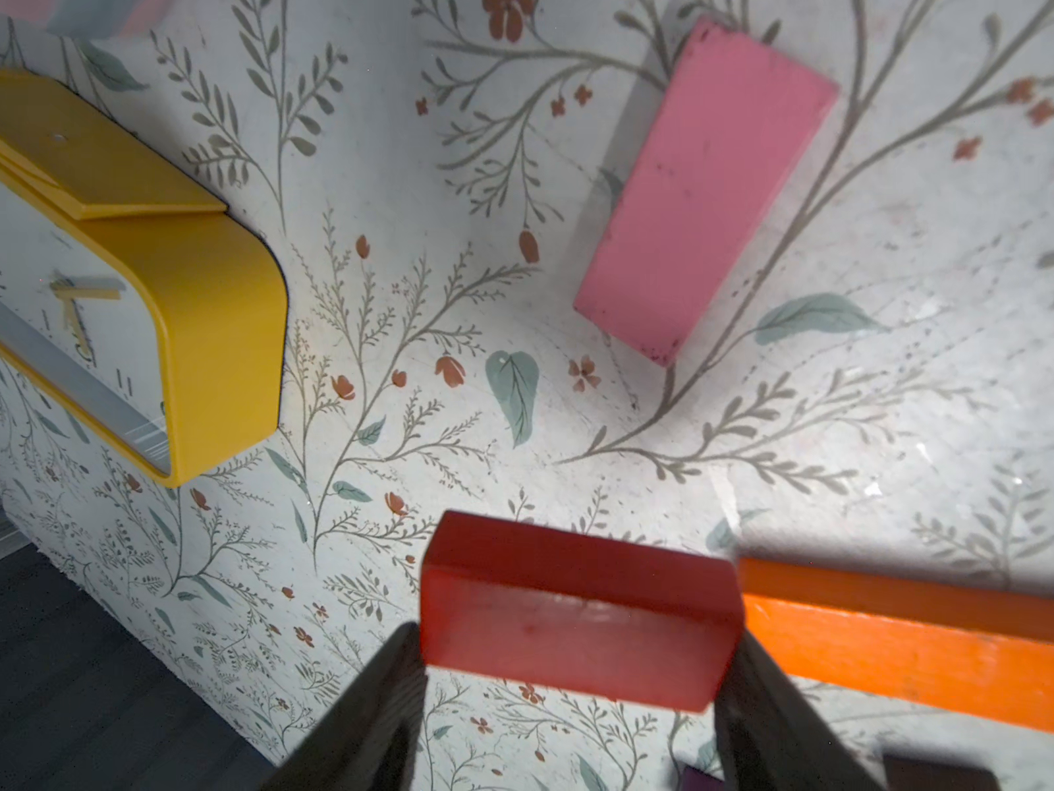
What's the actual width across the pink block at x=705, y=185?
=> The estimated width of the pink block at x=705, y=185 is 2.8 cm.
Taking depth into account, what's the distance between the pink block at x=705, y=185 and the red block at x=582, y=596?
=> Straight-line distance, the pink block at x=705, y=185 to the red block at x=582, y=596: 7.8 cm.
